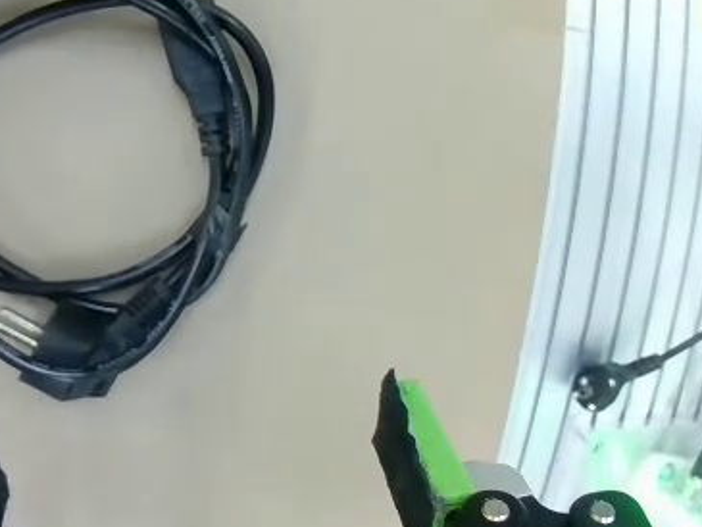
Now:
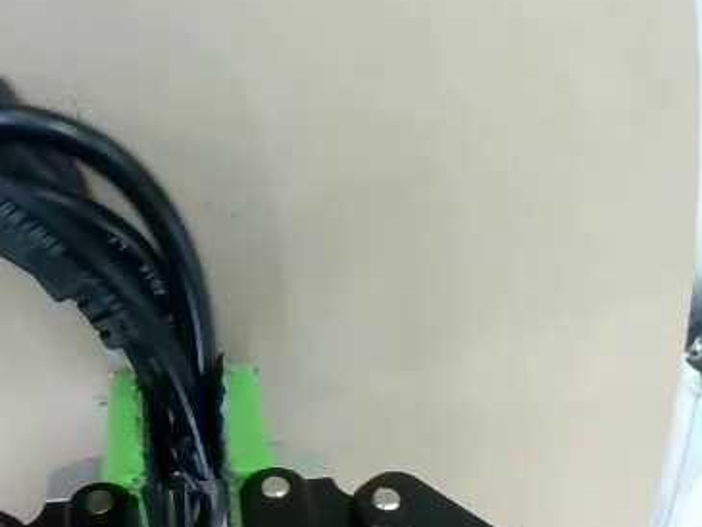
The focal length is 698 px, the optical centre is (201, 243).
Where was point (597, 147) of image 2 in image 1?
[477, 136]
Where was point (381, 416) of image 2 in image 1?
[322, 260]
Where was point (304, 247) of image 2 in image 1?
[299, 141]
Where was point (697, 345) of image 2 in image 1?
[582, 382]
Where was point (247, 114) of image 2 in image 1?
[286, 62]
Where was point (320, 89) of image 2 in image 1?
[325, 60]
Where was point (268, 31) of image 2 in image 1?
[306, 25]
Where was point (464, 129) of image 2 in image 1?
[398, 103]
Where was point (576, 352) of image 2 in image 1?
[450, 263]
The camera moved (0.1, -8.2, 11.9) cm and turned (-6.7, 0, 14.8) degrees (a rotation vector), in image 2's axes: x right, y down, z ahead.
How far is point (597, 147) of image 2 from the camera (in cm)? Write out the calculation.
Same point in image 1: (477, 136)
Lens distortion: too large to triangulate
Depth by eye ~ 15.0 cm
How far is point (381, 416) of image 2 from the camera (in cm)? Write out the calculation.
Same point in image 1: (322, 260)
Lens distortion: too large to triangulate
Depth by eye ~ 16.6 cm
